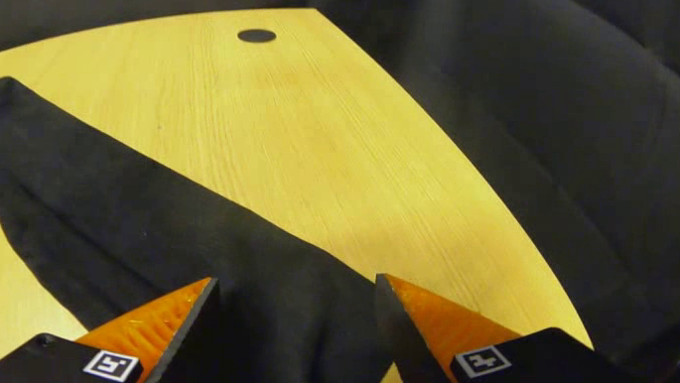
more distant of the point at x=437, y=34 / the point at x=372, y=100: the point at x=437, y=34
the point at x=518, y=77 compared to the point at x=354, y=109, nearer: the point at x=354, y=109
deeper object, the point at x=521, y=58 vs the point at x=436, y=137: the point at x=521, y=58
